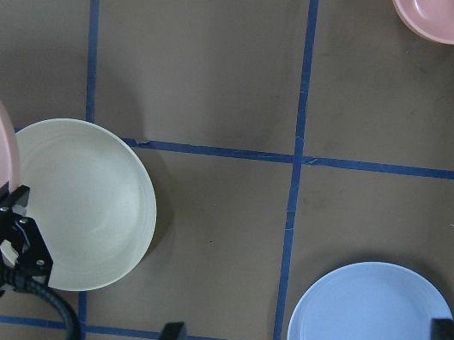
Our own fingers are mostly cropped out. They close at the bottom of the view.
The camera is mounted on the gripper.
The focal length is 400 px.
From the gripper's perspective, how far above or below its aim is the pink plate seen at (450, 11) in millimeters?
Up: 215 millimeters.

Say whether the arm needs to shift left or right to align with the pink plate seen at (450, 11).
Right.

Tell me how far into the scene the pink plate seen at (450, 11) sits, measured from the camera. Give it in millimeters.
432 millimeters.

